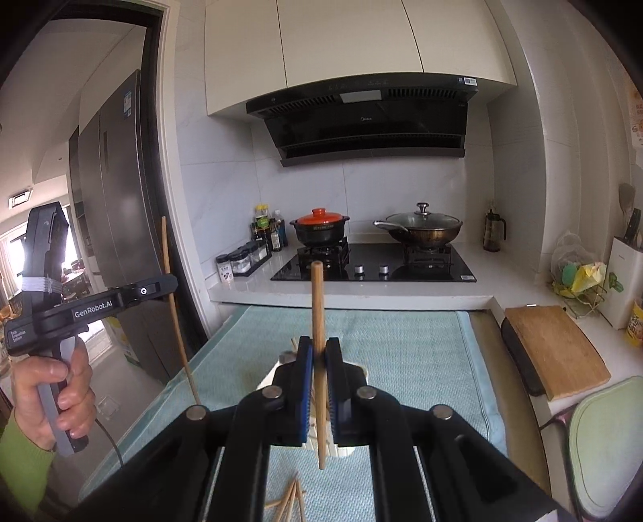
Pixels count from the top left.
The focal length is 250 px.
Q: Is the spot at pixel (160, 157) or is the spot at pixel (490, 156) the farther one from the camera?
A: spot at pixel (490, 156)
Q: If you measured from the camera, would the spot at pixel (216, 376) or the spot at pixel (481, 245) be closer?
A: spot at pixel (216, 376)
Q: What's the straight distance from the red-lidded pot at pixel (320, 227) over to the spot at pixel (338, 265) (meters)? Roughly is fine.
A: 0.17
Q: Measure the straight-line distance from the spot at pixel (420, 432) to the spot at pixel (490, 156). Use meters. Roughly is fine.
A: 1.33
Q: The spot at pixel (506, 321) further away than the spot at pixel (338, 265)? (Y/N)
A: N.
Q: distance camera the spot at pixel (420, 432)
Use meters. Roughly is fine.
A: 0.06
